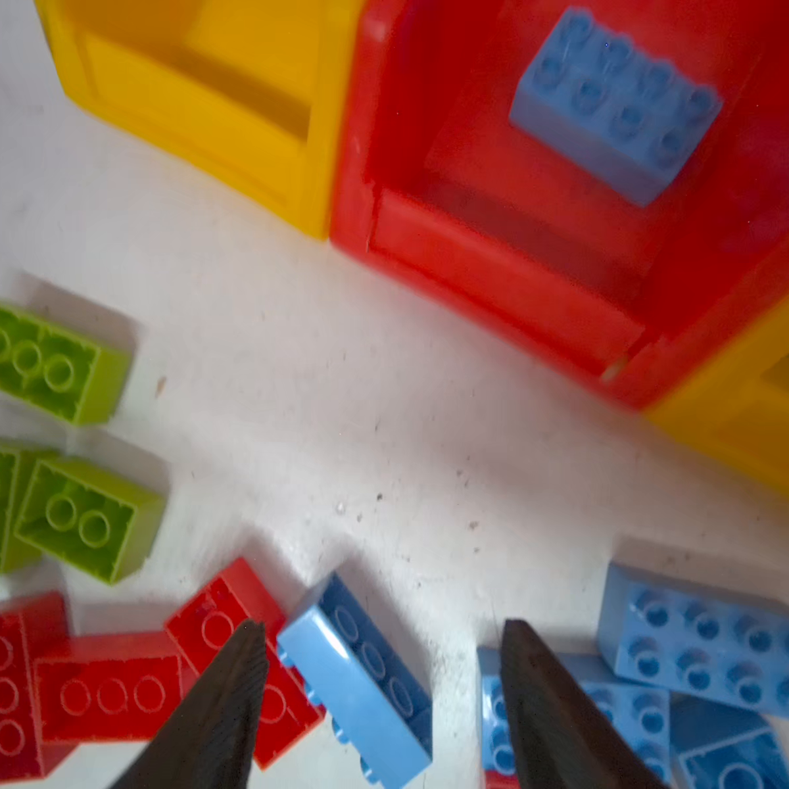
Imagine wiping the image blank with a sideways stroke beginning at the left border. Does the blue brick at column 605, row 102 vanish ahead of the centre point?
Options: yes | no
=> no
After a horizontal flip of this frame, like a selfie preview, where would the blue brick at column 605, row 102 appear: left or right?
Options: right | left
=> left
